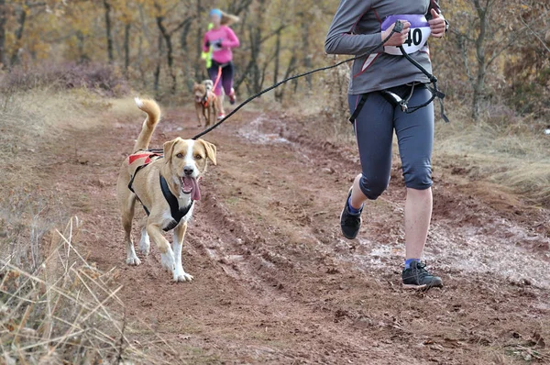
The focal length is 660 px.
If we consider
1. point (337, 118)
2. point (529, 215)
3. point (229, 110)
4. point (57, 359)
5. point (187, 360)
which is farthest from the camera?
point (229, 110)

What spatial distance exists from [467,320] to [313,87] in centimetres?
1445

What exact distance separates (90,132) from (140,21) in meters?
17.3

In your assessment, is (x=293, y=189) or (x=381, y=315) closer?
(x=381, y=315)

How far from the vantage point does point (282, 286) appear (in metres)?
4.85

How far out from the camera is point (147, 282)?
493 centimetres

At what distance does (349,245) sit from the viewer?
580cm

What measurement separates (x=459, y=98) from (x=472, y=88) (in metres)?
0.48

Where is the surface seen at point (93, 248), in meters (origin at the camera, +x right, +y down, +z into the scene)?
(-1.57, 0.57, 5.67)

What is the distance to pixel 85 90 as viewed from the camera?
51.8ft

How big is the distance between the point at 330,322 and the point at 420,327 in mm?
538

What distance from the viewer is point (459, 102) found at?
11.8 m

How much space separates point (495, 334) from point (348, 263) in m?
1.77

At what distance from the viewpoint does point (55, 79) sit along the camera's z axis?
16.1 metres

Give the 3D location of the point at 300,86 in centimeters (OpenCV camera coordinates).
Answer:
(106, -401, 2742)

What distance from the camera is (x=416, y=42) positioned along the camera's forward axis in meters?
4.36

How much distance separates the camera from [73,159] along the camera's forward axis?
366 inches

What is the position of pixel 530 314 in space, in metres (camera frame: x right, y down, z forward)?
(1.59, 0.82, 4.09)

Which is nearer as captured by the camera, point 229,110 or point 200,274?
point 200,274

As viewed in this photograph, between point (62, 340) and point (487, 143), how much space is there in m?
8.35

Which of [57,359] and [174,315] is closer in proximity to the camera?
[57,359]

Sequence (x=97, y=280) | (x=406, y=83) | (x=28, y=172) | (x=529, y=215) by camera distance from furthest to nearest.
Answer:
(x=28, y=172)
(x=529, y=215)
(x=406, y=83)
(x=97, y=280)

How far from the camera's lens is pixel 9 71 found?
1511 cm
